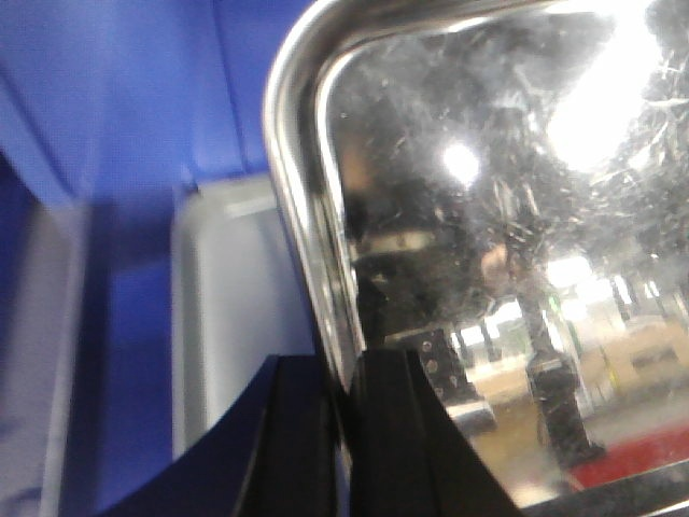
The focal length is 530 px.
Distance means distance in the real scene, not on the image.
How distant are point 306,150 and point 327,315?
40 mm

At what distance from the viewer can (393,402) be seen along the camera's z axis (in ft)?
0.287

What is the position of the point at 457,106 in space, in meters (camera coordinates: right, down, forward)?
(0.031, -0.031, 0.132)

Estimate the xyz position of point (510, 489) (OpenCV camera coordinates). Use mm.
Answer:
(50, 72, 152)

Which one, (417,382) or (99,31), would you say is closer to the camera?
(417,382)

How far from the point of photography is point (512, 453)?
0.151m

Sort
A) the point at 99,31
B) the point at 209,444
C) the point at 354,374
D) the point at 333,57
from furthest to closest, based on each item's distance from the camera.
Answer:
the point at 99,31 → the point at 333,57 → the point at 354,374 → the point at 209,444

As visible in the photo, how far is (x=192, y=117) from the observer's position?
30.3 centimetres

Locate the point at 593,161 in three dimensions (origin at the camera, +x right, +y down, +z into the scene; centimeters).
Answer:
(6.9, -1.9, 14.2)

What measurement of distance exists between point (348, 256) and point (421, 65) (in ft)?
0.163

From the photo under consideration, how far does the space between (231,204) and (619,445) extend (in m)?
0.242

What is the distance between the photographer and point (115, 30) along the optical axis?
0.249 metres

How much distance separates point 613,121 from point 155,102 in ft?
0.751

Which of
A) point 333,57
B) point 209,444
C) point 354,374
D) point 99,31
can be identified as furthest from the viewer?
point 99,31

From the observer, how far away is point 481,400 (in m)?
0.146

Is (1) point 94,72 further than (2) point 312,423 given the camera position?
Yes

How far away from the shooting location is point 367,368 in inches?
3.83

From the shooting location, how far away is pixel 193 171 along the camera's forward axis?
329 mm

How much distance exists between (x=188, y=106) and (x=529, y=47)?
21.1 cm

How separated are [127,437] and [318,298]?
0.191 metres

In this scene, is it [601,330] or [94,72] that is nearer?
[601,330]

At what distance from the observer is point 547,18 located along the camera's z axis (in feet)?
0.421

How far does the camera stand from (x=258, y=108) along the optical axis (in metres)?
0.306
